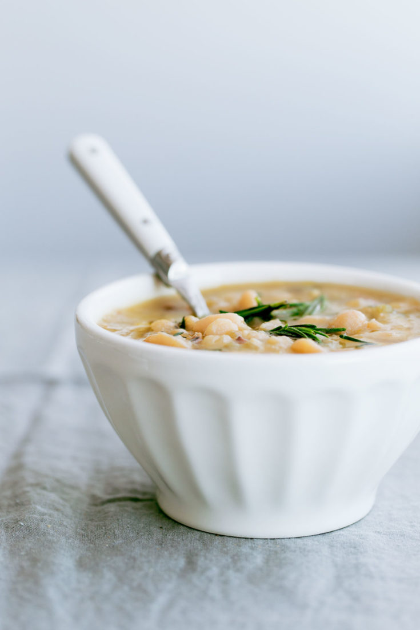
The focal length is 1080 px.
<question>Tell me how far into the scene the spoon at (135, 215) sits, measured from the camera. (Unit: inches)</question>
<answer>22.2 in.</answer>
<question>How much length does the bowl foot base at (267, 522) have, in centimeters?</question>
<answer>8.8 cm.</answer>
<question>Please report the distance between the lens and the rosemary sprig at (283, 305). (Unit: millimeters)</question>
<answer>524 mm.</answer>
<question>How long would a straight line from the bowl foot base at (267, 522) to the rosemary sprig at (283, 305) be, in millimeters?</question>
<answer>113 mm.</answer>
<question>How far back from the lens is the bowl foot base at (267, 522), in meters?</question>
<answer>0.462 m.</answer>
